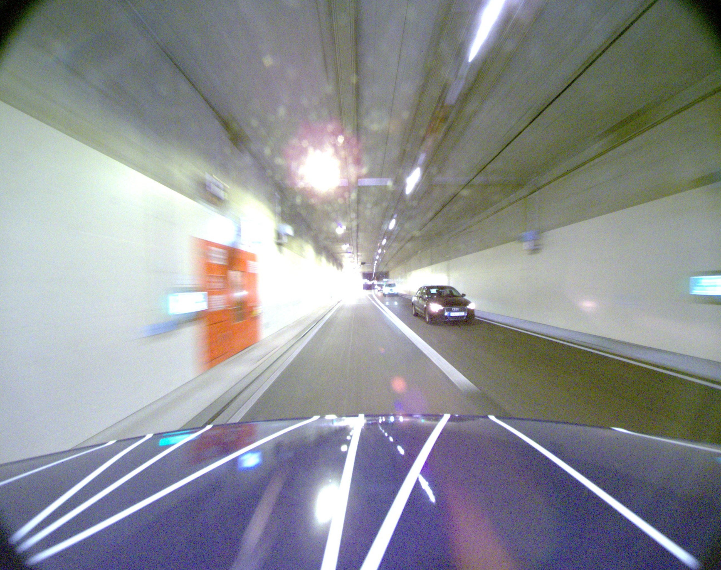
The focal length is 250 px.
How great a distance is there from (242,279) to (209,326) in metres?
1.62

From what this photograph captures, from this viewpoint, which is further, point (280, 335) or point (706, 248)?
point (280, 335)

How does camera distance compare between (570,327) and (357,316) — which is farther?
(357,316)

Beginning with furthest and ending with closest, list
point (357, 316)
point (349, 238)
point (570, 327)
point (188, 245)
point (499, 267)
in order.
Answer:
point (349, 238), point (357, 316), point (499, 267), point (570, 327), point (188, 245)

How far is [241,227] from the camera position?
19.0 ft

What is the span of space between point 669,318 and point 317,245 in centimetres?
1616

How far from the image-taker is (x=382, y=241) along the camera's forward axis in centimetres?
2031

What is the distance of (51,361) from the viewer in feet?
7.56

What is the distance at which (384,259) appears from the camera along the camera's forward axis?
36.2 meters

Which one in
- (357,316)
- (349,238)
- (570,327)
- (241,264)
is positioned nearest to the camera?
(241,264)

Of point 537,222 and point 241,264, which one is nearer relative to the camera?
point 241,264

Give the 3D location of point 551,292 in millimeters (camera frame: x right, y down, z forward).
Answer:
(5951, 164, 7942)

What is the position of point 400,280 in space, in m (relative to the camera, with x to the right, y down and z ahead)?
(6.71, -1.29, 43.38)

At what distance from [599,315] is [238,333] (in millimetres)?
8832

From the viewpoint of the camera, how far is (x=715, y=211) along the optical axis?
4191 mm

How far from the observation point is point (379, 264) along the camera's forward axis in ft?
149

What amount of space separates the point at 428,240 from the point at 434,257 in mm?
1783

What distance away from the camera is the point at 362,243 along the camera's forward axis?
2091cm

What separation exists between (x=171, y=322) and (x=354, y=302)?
1992 cm

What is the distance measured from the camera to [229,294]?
5616 mm

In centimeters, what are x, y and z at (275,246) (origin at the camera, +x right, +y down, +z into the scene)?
(-288, -139, 844)

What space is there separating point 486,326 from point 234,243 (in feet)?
26.7

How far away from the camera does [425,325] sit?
31.8ft
